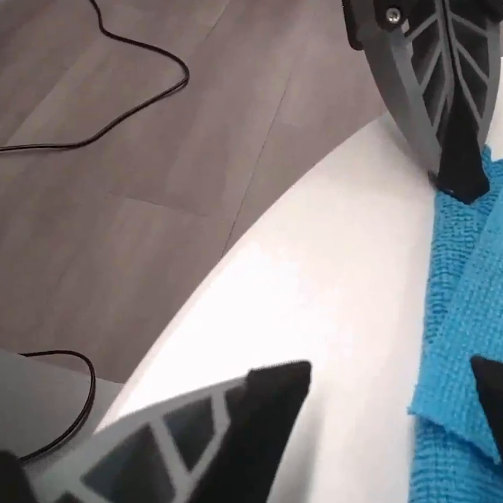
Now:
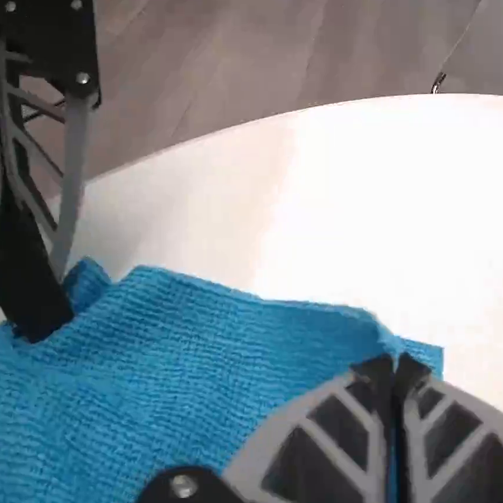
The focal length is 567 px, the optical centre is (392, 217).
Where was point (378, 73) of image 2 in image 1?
hidden
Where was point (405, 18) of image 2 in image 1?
out of view
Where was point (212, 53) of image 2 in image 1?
[299, 39]
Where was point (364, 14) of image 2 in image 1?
out of view
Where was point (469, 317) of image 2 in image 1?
out of view
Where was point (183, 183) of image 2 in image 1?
hidden
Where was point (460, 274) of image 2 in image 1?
out of view
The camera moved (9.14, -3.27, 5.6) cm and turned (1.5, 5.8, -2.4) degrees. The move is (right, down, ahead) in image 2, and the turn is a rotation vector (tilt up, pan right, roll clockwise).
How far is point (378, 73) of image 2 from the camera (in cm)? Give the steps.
In image 1: hidden, so can't triangulate
Depth ≈ 186.0 cm
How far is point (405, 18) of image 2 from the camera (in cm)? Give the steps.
In image 1: out of view, so can't triangulate
Depth ≈ 223.3 cm
